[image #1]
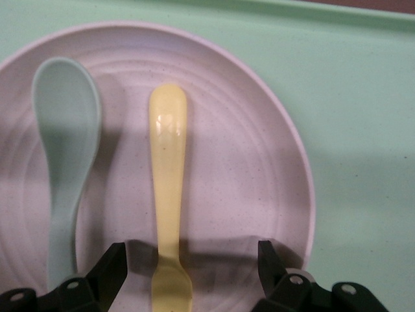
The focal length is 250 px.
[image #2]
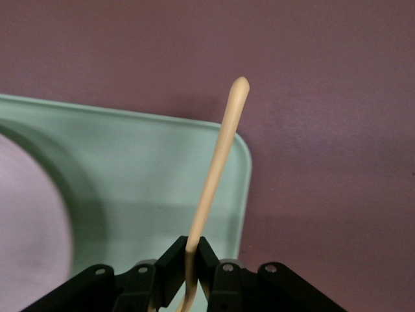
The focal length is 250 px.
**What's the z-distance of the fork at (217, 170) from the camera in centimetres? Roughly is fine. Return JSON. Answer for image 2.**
{"result_cm": 12}

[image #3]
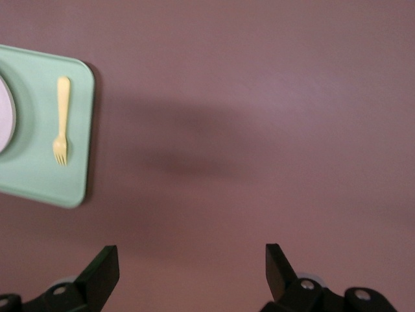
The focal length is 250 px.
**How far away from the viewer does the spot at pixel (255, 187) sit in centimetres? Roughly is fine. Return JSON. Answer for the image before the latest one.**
{"result_cm": 21}

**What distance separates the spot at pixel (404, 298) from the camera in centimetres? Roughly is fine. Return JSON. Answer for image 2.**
{"result_cm": 23}

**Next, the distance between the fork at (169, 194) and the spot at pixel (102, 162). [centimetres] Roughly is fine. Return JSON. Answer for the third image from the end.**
{"result_cm": 5}

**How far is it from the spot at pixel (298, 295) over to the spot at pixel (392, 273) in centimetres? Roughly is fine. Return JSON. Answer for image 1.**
{"result_cm": 10}

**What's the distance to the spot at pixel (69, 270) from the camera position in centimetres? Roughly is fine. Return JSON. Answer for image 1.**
{"result_cm": 14}

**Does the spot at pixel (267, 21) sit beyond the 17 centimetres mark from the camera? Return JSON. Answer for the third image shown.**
{"result": true}

